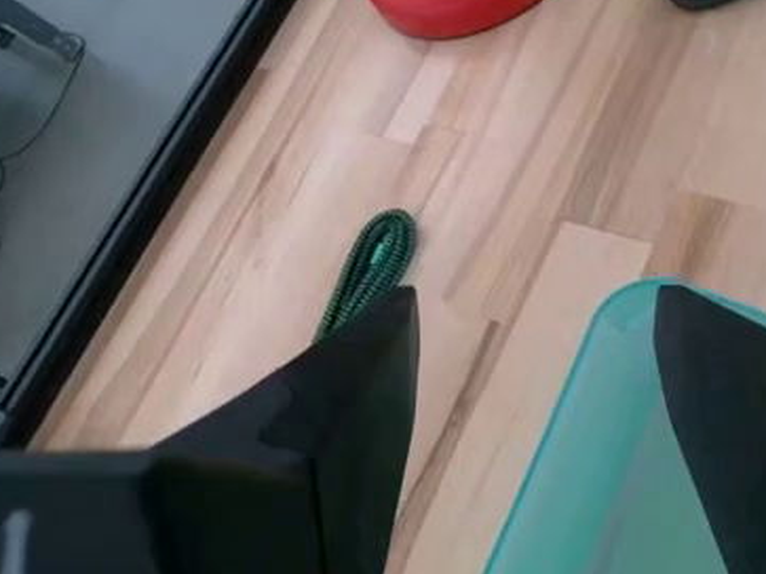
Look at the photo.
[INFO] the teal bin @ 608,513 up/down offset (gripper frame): Down: 12.6 centimetres.
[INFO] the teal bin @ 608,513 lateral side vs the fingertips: Right.
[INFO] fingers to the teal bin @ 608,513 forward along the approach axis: 8.9 centimetres.
